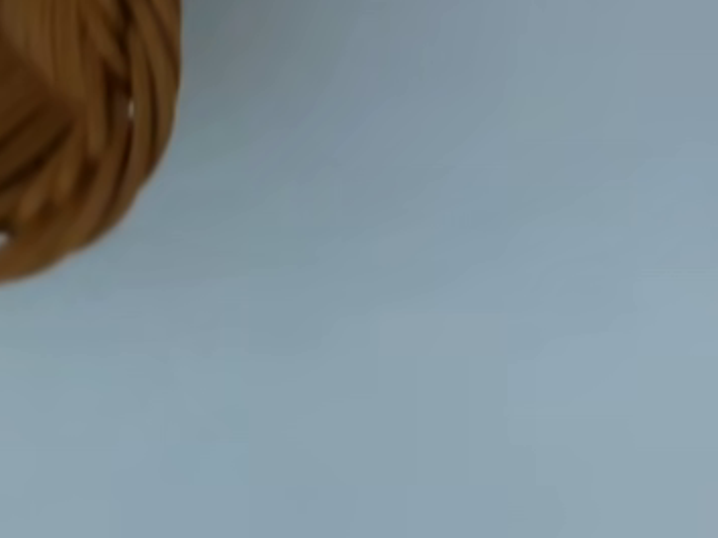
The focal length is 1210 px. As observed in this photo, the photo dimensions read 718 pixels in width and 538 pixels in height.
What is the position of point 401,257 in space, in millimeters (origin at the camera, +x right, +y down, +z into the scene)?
(9, -2, 263)

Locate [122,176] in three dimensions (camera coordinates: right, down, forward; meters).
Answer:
(-0.037, -0.014, 0.189)

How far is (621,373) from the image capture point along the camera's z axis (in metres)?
0.276

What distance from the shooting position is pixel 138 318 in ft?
0.847

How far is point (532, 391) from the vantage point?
10.81 inches

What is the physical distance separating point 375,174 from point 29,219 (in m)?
0.090

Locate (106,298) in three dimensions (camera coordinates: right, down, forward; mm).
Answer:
(-54, 6, 256)

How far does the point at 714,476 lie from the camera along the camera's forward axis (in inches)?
11.24

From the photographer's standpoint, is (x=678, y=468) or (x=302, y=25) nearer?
(x=302, y=25)

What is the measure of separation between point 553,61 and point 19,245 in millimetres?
122

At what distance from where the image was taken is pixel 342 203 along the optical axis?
10.17 inches

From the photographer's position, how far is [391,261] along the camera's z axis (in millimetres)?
263

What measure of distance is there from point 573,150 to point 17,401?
0.427 ft

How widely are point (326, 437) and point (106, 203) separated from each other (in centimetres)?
10.0

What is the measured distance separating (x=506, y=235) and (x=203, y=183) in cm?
6.6

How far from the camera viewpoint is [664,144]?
265mm

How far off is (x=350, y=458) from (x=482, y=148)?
74 millimetres

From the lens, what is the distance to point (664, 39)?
0.853 ft

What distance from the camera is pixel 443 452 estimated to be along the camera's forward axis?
27.5 cm
